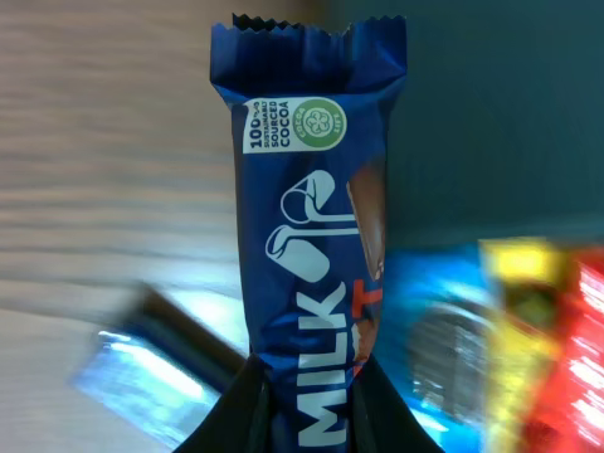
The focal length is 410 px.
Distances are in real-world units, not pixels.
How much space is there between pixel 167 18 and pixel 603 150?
0.20m

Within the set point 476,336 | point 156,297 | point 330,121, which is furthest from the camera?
point 156,297

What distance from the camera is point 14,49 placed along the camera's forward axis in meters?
0.17

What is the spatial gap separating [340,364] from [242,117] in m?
0.05

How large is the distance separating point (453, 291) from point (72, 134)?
0.17m

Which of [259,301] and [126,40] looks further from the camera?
[126,40]

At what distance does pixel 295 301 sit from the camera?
0.248 feet

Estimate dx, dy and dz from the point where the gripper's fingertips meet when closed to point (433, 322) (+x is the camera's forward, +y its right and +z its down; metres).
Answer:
(0.043, 0.044, -0.001)

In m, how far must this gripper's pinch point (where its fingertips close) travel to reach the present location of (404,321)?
0.06

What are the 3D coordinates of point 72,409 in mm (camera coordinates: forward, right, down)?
(207, -116, 93)

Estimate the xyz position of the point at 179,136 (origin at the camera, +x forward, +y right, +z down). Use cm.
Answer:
(17.9, -5.4, -3.9)

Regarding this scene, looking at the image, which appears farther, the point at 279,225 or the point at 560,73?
the point at 560,73

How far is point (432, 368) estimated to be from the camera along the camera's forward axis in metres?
0.14

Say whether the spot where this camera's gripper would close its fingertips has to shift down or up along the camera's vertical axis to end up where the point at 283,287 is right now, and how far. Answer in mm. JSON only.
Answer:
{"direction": "up", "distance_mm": 23}

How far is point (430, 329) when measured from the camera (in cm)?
13.9

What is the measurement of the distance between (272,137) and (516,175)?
153 millimetres

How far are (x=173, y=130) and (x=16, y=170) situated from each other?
72 millimetres

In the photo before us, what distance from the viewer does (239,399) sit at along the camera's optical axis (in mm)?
69

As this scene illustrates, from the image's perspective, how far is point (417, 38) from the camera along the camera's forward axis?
17.2 cm

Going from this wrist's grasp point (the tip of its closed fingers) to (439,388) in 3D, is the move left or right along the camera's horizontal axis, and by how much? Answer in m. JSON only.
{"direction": "right", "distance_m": 0.047}

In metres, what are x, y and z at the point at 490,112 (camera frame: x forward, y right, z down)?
(0.180, 0.084, -0.051)

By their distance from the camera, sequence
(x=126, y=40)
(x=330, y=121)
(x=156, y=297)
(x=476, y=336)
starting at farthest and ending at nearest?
(x=156, y=297) > (x=126, y=40) > (x=476, y=336) > (x=330, y=121)

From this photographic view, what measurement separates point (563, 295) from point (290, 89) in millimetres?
137

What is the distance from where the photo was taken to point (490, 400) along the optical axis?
0.14m

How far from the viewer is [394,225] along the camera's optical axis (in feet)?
0.61

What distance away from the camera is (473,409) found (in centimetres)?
14.1
